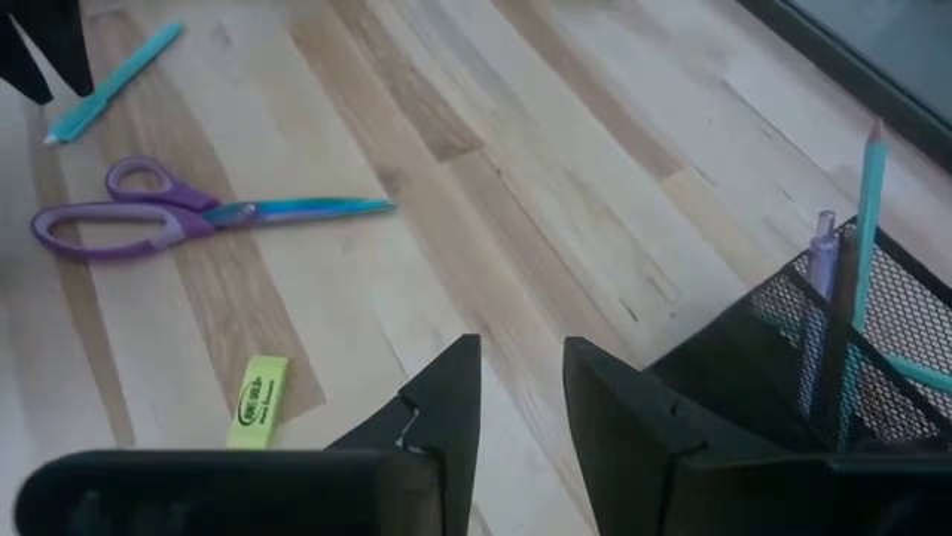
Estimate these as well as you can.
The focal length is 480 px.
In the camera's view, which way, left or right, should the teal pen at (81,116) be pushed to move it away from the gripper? Left
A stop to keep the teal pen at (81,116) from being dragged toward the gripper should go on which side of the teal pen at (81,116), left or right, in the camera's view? Right
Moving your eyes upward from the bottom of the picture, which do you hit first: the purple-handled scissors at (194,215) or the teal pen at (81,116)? The purple-handled scissors
